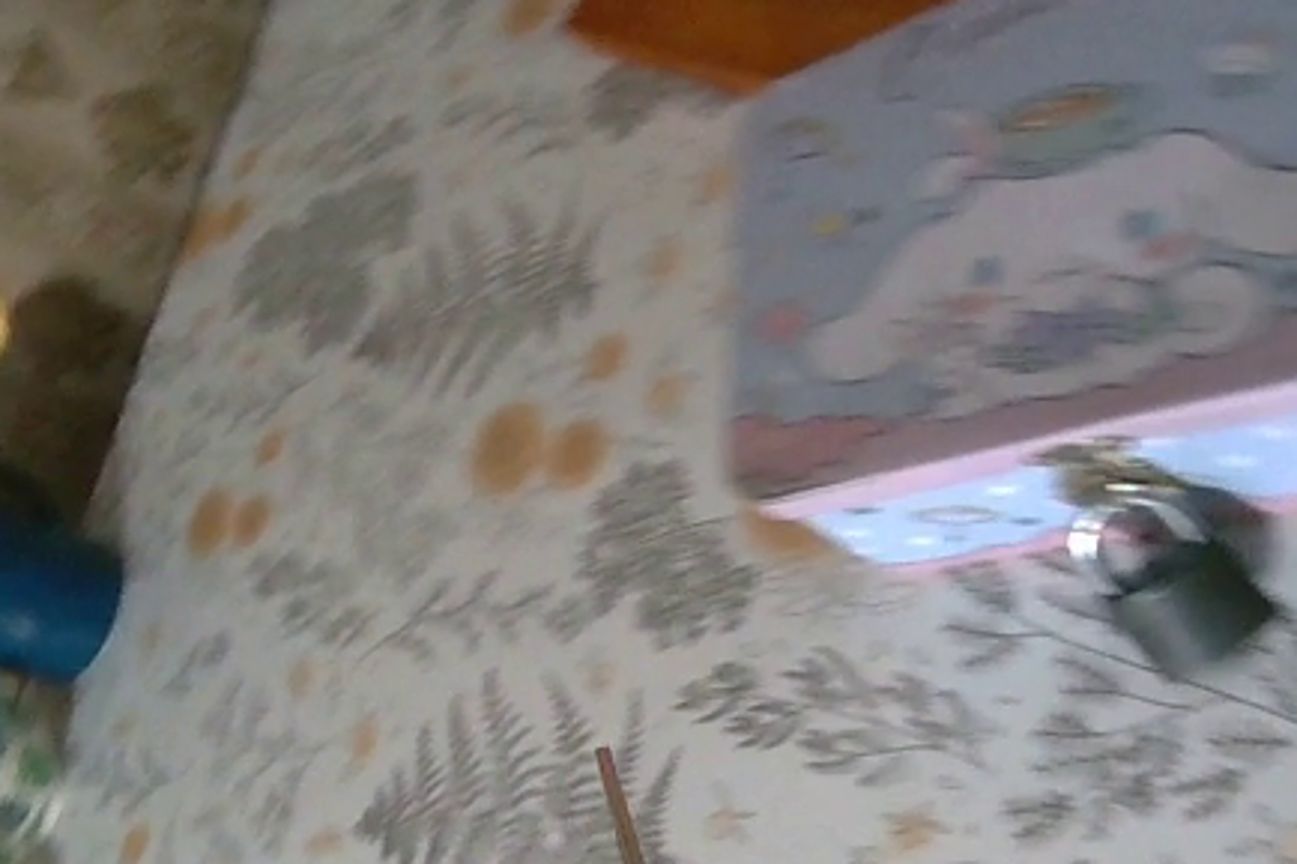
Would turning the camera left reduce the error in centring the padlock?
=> no
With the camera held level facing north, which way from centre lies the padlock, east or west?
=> east
